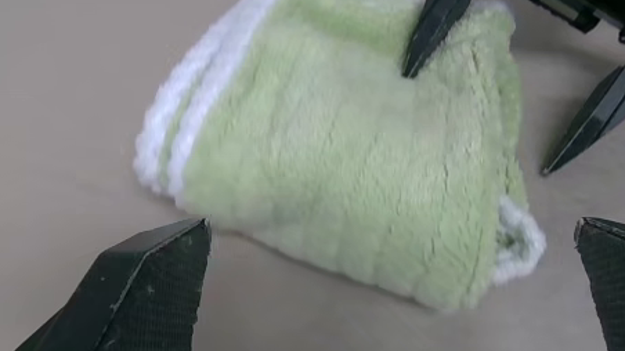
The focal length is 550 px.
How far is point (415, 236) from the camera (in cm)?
17.1
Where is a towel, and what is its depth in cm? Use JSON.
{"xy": [288, 133], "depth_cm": 18.3}
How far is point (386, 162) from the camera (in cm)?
17.8
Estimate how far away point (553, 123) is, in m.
0.240
